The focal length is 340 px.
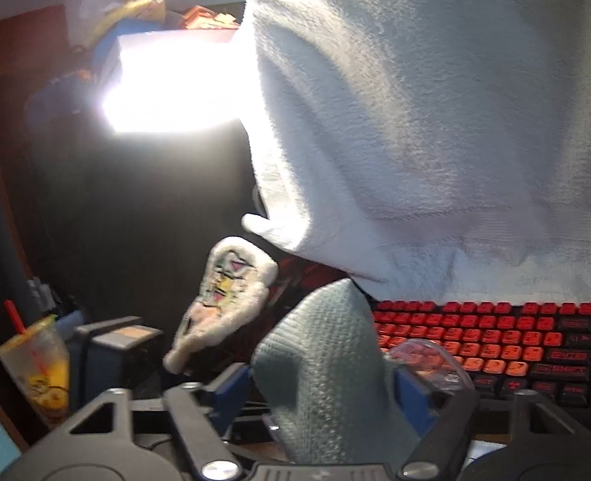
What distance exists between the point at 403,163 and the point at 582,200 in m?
0.181

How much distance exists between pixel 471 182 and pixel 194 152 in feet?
1.234

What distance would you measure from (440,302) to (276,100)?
0.289 meters

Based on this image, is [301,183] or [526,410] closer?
[526,410]

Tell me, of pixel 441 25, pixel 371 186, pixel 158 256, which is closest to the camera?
pixel 441 25

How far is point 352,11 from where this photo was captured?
27.3 centimetres

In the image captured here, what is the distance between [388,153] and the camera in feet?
1.070

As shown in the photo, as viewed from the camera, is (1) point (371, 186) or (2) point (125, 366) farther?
(1) point (371, 186)

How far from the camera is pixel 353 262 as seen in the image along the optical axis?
395 millimetres

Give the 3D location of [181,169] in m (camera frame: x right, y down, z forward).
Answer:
(-0.166, -0.106, 0.472)

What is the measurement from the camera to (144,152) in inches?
17.28

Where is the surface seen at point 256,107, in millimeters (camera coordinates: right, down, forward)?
(-50, -164, 395)

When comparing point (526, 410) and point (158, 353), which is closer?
point (526, 410)

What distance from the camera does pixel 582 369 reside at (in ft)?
0.516

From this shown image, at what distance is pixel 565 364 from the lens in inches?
6.88

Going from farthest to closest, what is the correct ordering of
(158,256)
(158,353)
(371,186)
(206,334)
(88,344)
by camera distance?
(158,256) → (371,186) → (206,334) → (158,353) → (88,344)

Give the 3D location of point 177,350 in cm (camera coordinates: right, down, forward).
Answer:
(-12.6, 11.2, 33.1)

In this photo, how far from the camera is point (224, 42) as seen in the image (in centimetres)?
50.7

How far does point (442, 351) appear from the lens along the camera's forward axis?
0.181m

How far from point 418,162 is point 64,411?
0.433 meters

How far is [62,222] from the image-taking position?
380 millimetres

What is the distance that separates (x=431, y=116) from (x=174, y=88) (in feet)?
1.230

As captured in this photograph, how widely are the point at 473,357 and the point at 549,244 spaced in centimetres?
14.6
